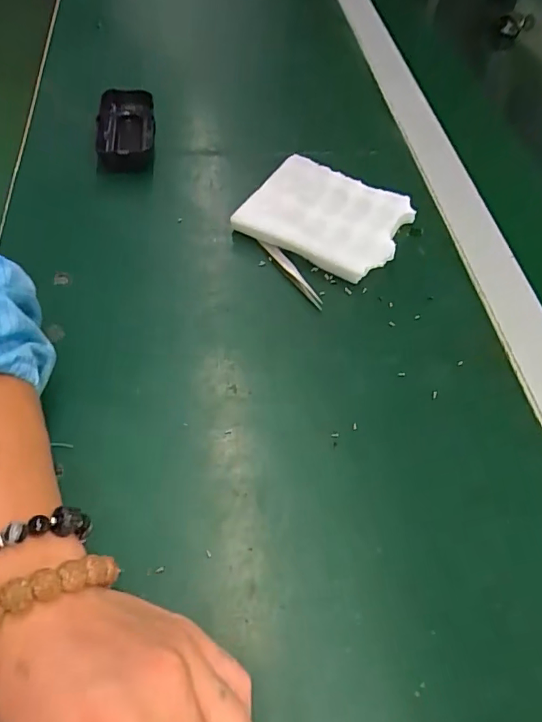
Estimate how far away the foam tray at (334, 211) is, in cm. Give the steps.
Opposite edges: (253, 193), (394, 257)
Actual size: about 13.9 cm
Apparent size = sqrt((394 - 253)^2 + (257 - 193)^2) = 155 px
Focal length: about 500 px
Depth = focal length * actual size / apparent size = 500 * 13.9 / 155 = 44.8 cm
